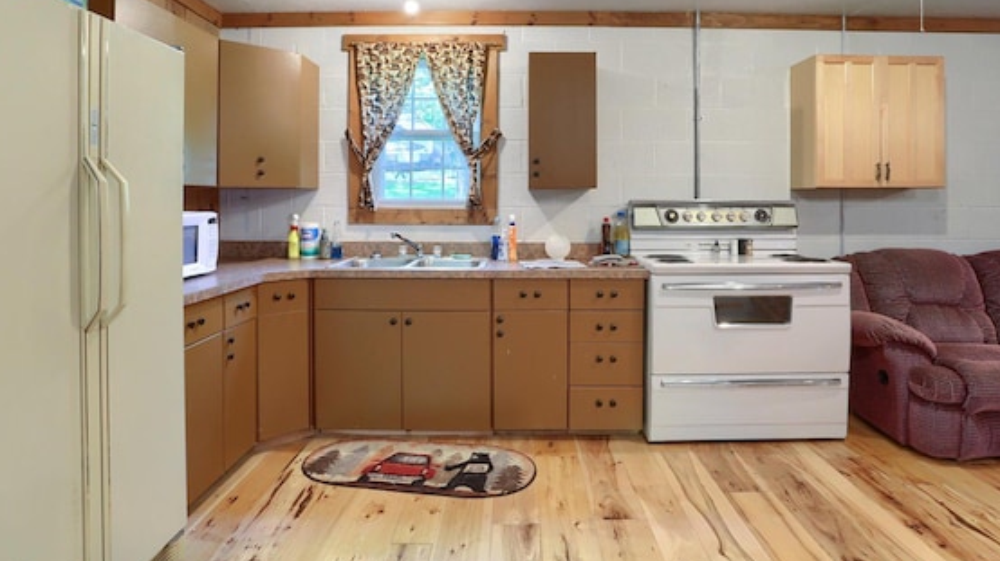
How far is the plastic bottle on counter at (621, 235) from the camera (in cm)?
322.3
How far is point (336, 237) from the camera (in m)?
3.33
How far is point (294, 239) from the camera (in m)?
3.23
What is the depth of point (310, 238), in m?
3.24
